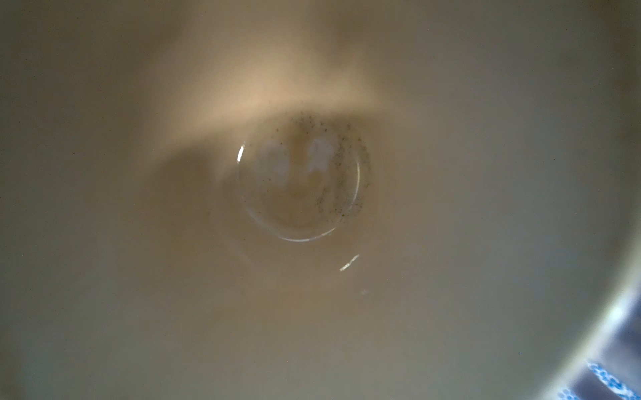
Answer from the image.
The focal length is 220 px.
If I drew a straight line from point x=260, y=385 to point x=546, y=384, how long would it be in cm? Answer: about 6.7 centimeters
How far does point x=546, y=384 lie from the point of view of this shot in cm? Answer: about 5.0 centimeters
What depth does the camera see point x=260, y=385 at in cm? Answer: about 5.8 centimeters
